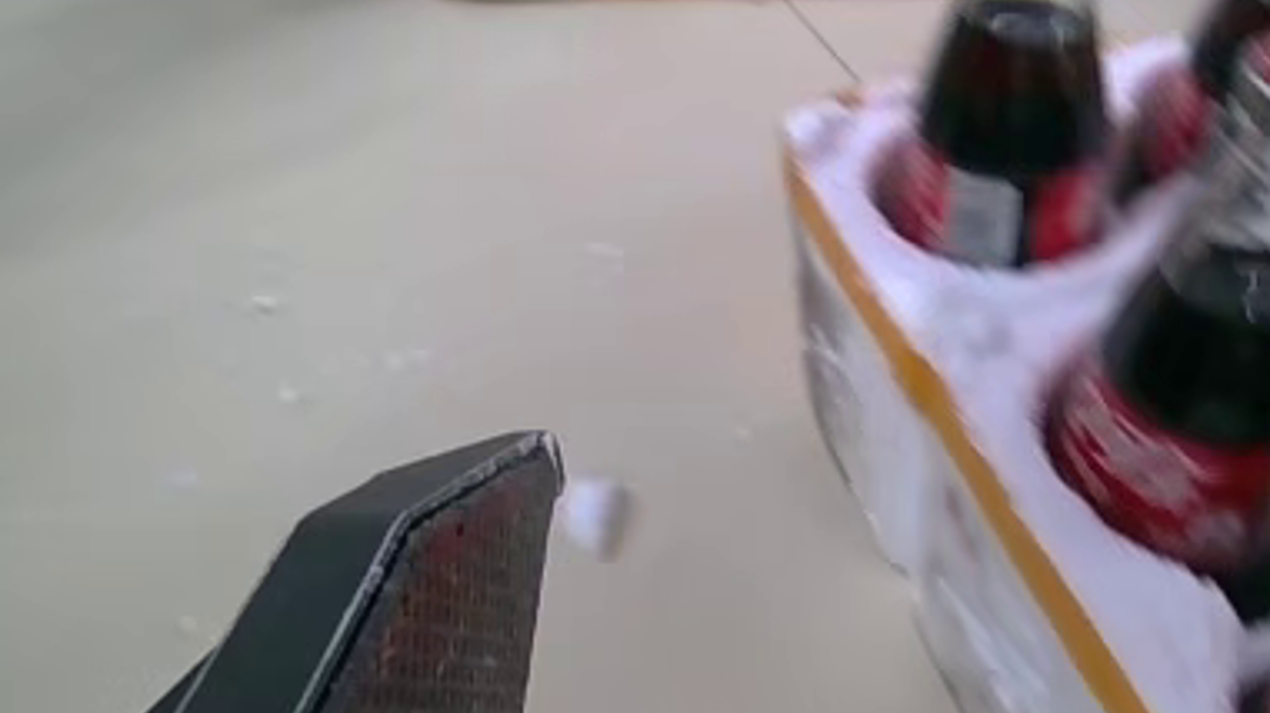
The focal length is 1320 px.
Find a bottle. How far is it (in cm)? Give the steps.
Pixel: (1181, 421)
Endpoints: (1163, 551), (1265, 37)
Span in the image = sqrt((1265 - 1163)**2 + (551 - 37)**2) = 524 px
Real span ~ 9.7 cm
Distance from the camera = focal length * real span / span in the image = 1320 * 9.7 / 524 = 24.4 cm
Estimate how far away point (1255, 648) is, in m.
0.256
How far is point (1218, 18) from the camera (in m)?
0.324
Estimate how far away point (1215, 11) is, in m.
0.325
